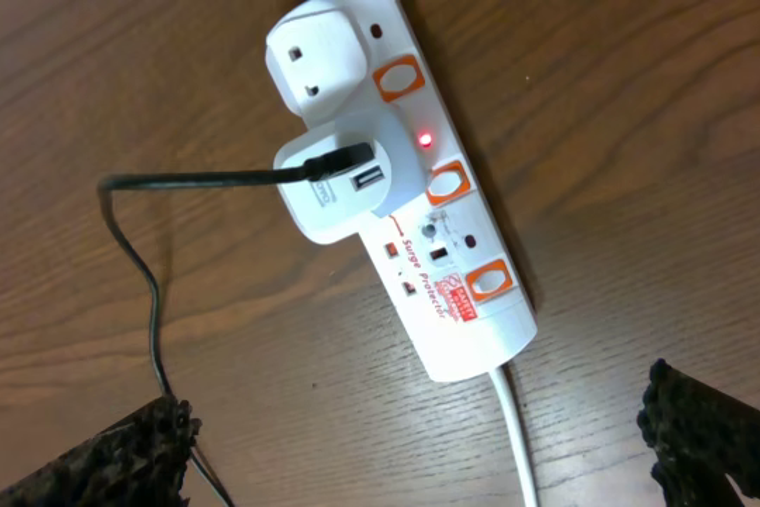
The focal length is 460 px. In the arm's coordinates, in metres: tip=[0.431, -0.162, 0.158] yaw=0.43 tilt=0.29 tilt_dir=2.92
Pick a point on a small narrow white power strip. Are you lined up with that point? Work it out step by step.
Small narrow white power strip: at (348, 68)
Going straight down, the gripper lands at: (466, 250)
Gap right in the picture ≈ -0.058 m
Gap up in the picture ≈ 0.087 m
Picture right, in the arm's axes = (cos(yaw), sin(yaw)) = (cos(0.43), sin(0.43)) = (0.909, 0.417)
Picture up, in the arm's axes = (-sin(yaw), cos(yaw)) = (-0.417, 0.909)
Move = gap right × picture right + gap up × picture up = -0.058 × (0.909, 0.417) + 0.087 × (-0.417, 0.909) = (-0.089, 0.055) m
Goal = tip + move = (0.431, -0.162) + (-0.089, 0.055) = (0.342, -0.107) m
Length of the move = √((-0.089)² + 0.055²) = 0.105 m
Lined up (within 0.02 m)? 0.105 ≥ 0.02, so no
